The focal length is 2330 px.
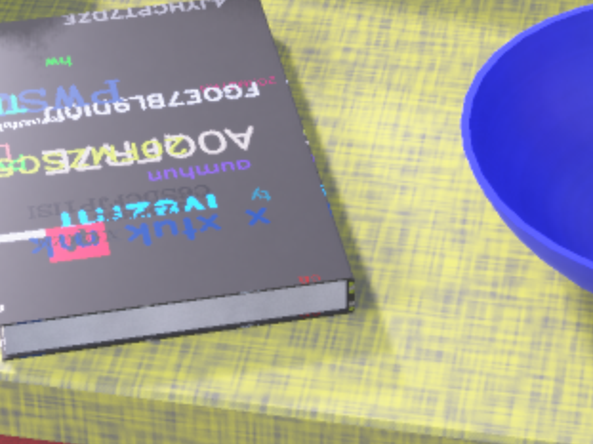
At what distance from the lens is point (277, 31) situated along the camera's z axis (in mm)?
944

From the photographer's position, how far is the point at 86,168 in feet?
2.781

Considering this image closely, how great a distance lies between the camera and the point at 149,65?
0.897 m

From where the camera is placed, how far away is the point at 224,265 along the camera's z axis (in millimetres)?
805
